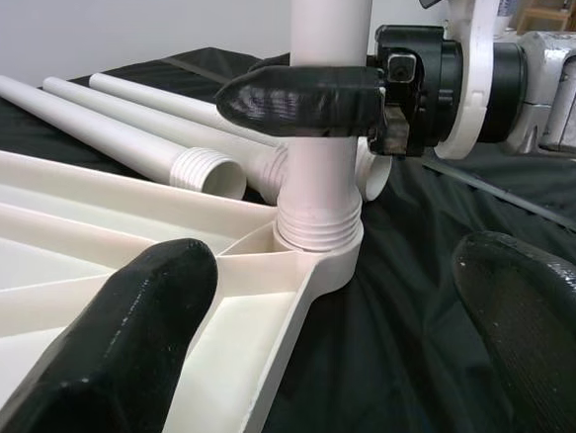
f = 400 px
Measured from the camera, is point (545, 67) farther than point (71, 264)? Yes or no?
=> No.
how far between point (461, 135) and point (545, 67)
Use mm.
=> About 40 mm.
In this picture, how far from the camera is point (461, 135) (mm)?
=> About 177 mm.
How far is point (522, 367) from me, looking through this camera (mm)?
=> About 73 mm.
